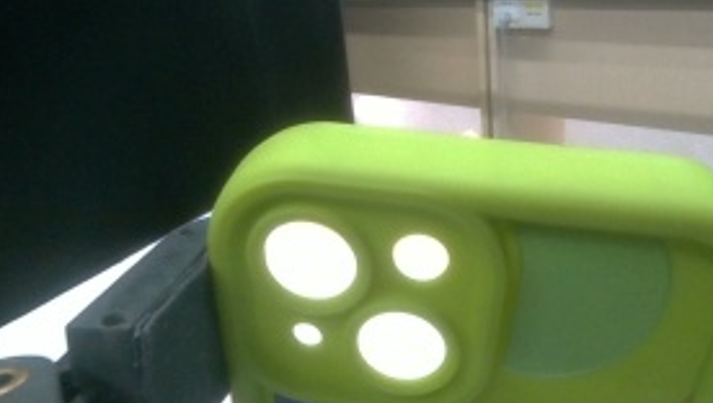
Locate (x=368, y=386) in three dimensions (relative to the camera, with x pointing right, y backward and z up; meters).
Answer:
(0.002, -0.086, -0.028)

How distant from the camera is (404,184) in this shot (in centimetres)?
7.2

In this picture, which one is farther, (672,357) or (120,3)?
(120,3)

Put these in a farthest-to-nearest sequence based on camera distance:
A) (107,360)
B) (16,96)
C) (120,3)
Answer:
1. (120,3)
2. (16,96)
3. (107,360)

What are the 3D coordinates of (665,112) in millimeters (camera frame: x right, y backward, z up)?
(840, -1452, 243)

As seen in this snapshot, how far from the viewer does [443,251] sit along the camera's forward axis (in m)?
0.075

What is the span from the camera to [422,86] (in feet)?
6.178

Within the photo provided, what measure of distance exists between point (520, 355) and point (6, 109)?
3.992 ft

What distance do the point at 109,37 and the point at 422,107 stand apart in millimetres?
1767

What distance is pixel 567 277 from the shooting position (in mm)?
74

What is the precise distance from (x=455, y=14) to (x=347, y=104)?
0.487 m

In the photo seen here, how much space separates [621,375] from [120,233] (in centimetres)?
136.7

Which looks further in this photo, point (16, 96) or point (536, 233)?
point (16, 96)

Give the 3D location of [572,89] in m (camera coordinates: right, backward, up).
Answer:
(0.627, -1.577, 0.327)

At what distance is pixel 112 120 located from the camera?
1.291 metres

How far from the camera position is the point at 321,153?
0.077 m

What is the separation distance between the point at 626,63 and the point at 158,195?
1.258 meters

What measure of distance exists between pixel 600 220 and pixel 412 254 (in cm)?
2.5

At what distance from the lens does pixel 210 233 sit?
0.269 ft

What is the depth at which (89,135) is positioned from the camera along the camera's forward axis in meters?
1.240

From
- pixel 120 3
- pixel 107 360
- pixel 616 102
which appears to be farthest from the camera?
pixel 616 102

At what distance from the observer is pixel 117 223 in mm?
1314

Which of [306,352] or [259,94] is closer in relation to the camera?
[306,352]
